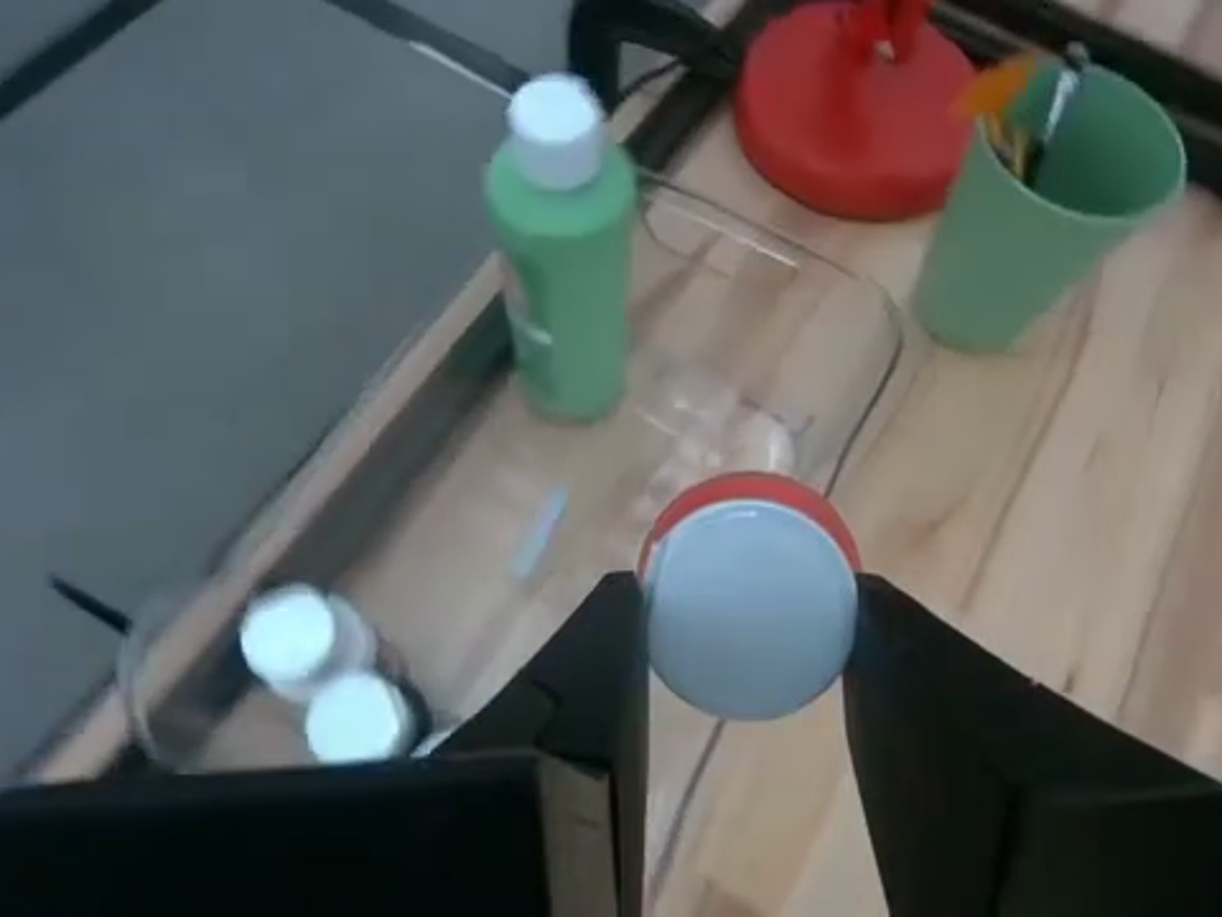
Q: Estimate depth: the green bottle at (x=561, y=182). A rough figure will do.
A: Roughly 26 cm.
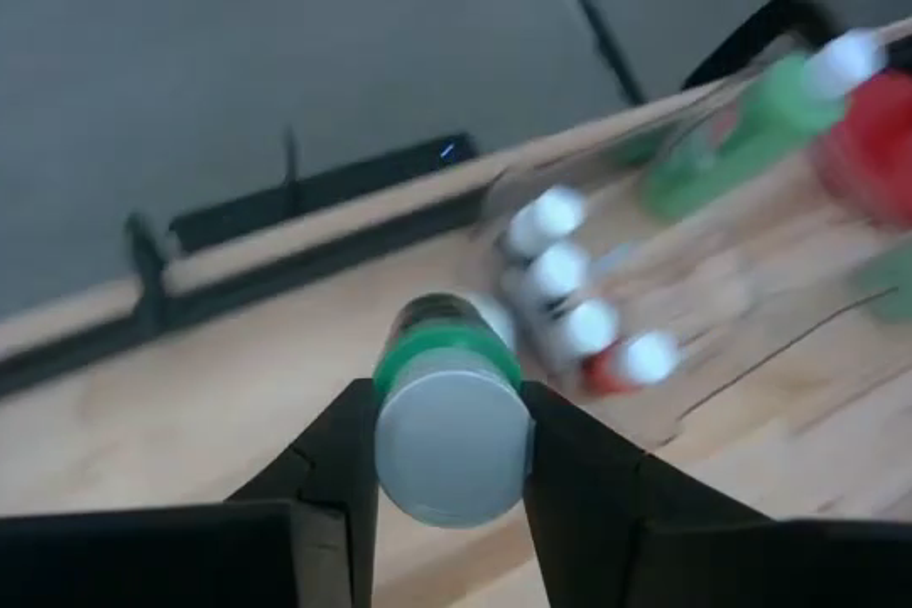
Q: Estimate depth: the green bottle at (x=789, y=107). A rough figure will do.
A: Roughly 31 cm.
